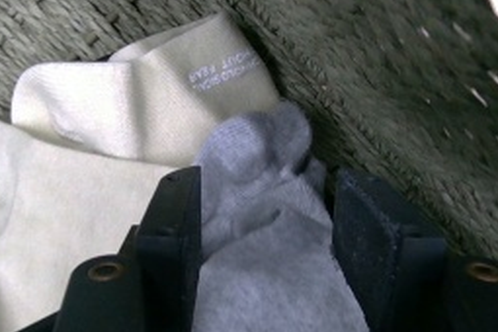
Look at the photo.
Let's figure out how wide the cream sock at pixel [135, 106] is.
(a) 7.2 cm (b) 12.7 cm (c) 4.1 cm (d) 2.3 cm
c
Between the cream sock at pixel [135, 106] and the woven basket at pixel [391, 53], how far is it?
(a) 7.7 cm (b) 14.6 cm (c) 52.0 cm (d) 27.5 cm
a
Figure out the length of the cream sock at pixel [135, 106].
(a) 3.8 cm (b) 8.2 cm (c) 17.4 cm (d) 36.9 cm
b
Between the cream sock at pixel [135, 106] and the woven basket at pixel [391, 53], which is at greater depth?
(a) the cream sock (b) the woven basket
a
